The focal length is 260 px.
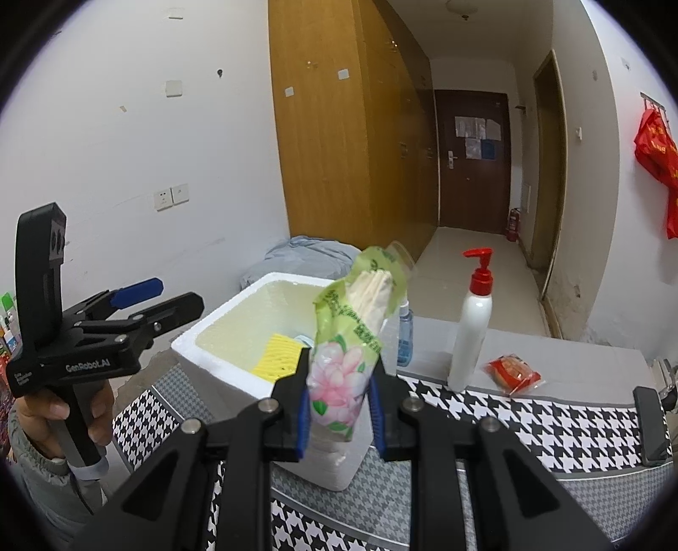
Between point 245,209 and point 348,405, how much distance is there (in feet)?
4.59

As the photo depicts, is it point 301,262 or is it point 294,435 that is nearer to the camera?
point 294,435

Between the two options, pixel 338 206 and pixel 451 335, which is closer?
pixel 451 335

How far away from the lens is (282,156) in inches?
56.02

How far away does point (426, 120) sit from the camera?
230.2cm

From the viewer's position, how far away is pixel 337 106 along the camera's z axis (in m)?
1.12

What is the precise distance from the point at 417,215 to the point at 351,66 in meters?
1.55

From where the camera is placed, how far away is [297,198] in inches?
59.92

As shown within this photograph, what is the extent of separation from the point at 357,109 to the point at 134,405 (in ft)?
4.68

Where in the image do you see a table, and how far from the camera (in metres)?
[530,424], 0.240 metres

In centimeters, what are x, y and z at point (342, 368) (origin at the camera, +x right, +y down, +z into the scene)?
(0.1, 3.0, 9.4)

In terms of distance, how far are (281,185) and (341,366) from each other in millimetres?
1613

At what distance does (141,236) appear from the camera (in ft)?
2.70

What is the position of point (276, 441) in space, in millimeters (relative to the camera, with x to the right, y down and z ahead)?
(-19, 46, 67)

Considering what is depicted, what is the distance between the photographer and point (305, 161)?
4.505ft

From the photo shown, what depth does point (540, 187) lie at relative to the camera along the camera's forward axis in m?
1.80

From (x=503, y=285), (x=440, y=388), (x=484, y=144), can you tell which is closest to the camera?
(x=440, y=388)

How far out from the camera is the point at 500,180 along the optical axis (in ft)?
9.24
